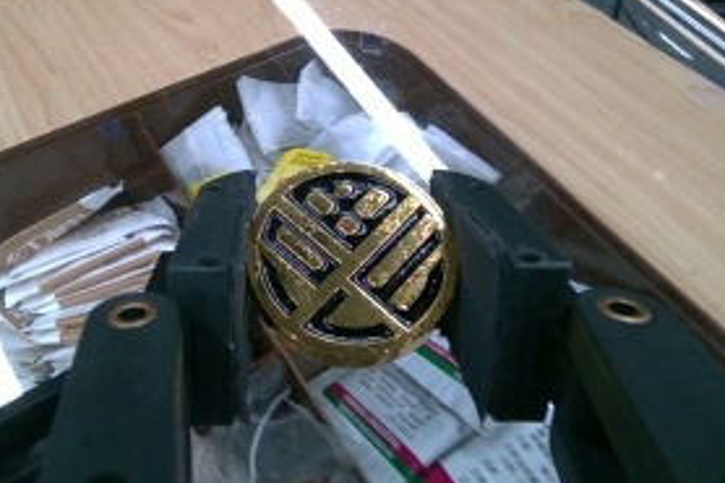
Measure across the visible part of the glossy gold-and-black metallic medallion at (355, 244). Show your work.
Real size ≈ 3.2 cm
Endpoints: (341, 363), (365, 166)
Size in the image = √((365 − 341)² + (363 − 166)²) = 198 px
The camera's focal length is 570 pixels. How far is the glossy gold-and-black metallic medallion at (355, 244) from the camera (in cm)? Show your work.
Depth = focal length × real size ÷ size in the image = 570 × 3.2 ÷ 198 = 9.2 cm
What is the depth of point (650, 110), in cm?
34.2
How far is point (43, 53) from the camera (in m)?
0.364
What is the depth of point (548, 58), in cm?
37.0
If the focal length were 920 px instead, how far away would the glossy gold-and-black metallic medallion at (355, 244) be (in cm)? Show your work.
Depth = focal length × real size ÷ size in the image = 920 × 3.2 ÷ 198 = 14.9 cm
